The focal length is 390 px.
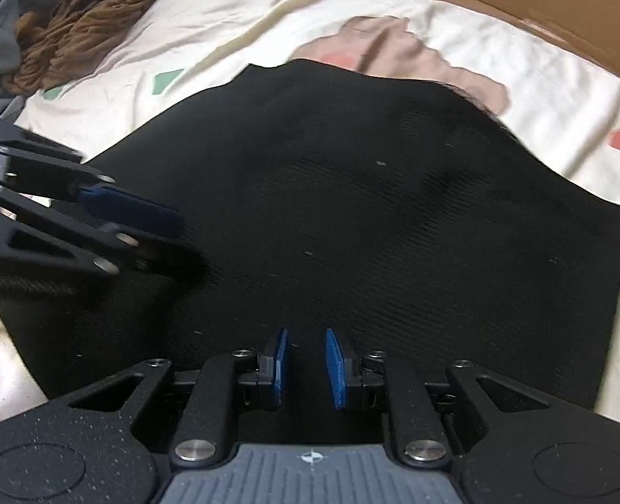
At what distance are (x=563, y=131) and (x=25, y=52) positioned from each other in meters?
0.67

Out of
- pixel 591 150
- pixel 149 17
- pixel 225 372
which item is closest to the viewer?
pixel 225 372

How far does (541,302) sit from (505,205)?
5.1 cm

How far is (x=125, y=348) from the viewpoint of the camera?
0.16 m

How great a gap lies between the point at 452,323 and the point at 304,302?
63 millimetres

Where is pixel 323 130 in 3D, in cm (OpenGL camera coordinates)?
(0.8, 6.8, -21.5)

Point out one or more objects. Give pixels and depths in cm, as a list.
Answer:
- brown crumpled cloth (82, 19): 40.7 cm

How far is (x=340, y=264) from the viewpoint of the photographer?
173mm

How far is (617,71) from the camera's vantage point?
310mm

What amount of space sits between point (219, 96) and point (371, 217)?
7.13 inches

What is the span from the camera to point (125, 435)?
0.06 meters

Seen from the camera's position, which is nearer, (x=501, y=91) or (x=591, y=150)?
(x=591, y=150)

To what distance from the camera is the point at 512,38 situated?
1.068 ft

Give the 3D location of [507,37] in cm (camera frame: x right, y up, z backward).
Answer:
(20.5, 22.2, -32.7)

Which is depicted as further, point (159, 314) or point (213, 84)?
point (213, 84)

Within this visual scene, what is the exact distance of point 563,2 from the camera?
32.5 cm

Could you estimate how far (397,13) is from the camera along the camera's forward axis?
0.36 m

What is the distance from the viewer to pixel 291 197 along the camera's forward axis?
0.645 ft
